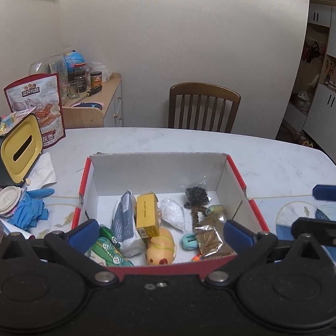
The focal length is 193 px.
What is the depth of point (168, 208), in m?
0.354
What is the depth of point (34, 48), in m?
0.547
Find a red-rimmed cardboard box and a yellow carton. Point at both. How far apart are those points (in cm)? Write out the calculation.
Red-rimmed cardboard box: pixel (233, 168), depth ≈ 34.7 cm
Yellow carton: pixel (146, 216), depth ≈ 29.2 cm
Difference across the image ≈ 17.6 cm
Depth difference = 34.7 - 29.2 = 5.5 cm
Total distance = √(difference across the image² + depth difference²) = √(17.6² + 5.5²) = 18.4 cm
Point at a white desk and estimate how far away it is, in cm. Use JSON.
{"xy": [283, 160], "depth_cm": 57.1}
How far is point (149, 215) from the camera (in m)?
0.294
